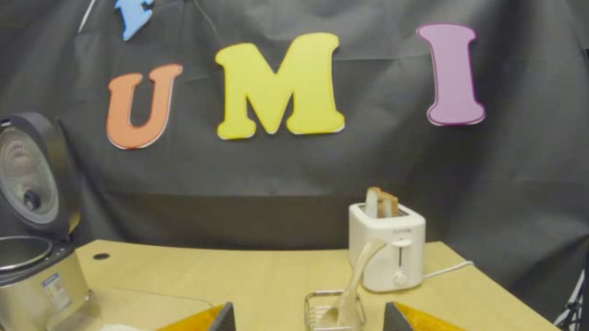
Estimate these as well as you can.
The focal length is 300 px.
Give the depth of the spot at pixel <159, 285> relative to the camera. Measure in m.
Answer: 0.590 m
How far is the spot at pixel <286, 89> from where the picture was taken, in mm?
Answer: 798 mm
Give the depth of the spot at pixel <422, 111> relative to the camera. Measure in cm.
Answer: 70.1 cm
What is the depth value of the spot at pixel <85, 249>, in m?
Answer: 0.842 m
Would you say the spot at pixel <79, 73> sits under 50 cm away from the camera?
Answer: No
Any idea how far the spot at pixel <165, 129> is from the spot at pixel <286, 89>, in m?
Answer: 0.408 m
